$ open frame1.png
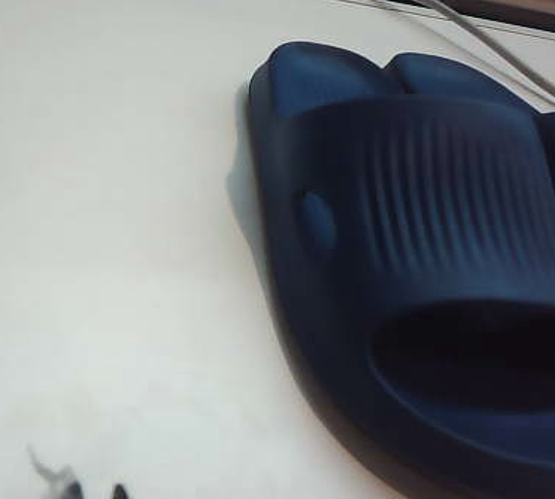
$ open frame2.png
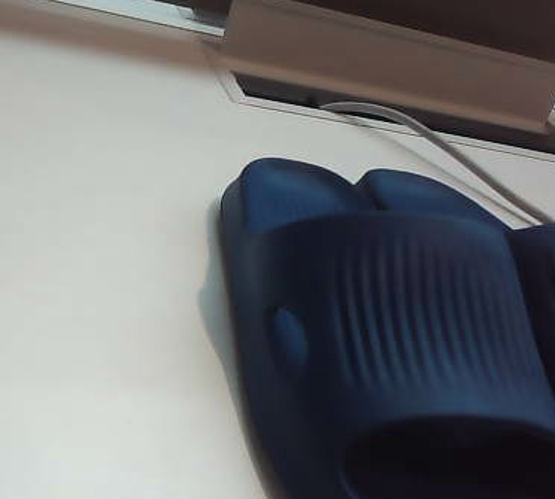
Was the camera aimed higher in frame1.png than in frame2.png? no
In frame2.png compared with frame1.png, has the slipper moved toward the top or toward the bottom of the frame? toward the bottom
